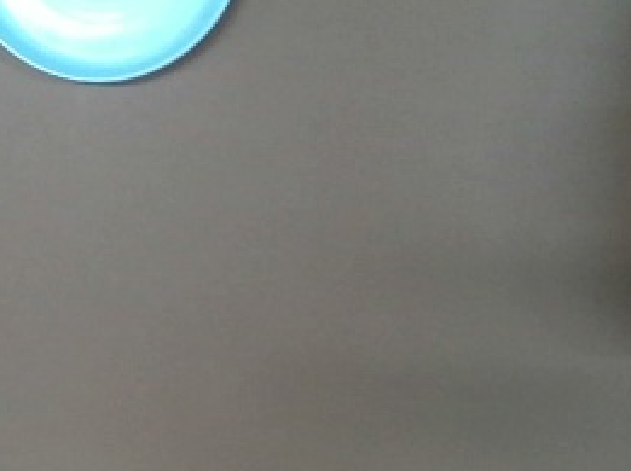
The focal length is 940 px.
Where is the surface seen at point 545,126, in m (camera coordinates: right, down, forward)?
(0.144, -0.070, 0.631)

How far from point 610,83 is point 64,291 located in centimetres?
37.9

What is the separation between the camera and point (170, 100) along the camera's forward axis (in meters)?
0.606

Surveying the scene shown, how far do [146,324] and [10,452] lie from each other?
0.132m

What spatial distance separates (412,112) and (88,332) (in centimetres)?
25.9

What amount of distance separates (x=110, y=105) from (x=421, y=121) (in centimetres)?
20.3

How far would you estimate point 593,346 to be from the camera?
0.652 meters

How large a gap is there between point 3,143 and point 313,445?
0.955 ft

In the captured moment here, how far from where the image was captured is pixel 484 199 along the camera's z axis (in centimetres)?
63.3

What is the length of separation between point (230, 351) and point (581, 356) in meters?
0.232

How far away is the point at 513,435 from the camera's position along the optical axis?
0.656 m

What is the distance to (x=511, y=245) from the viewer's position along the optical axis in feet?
2.096

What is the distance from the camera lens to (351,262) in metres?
0.630

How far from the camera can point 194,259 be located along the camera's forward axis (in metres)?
0.620

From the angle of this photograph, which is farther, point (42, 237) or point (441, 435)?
point (441, 435)

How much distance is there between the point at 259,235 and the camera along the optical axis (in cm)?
62.2

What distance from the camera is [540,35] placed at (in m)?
0.623

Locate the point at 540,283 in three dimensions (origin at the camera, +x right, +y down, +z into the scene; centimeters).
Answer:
(14.4, 3.2, 64.4)

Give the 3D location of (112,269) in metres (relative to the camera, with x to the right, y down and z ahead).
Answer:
(-0.137, 0.023, 0.616)
